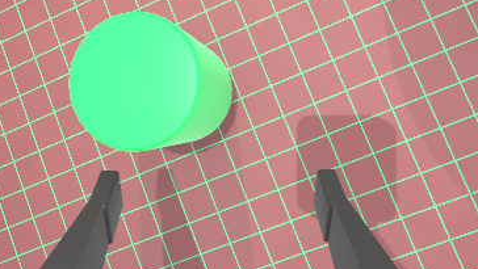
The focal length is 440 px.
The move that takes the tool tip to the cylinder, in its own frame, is 0.02 metres to the left, 0.04 metres up and 0.01 metres forward.
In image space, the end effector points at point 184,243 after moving down.
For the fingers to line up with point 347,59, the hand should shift 0.06 metres to the right.
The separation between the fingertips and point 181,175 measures 0.05 metres.
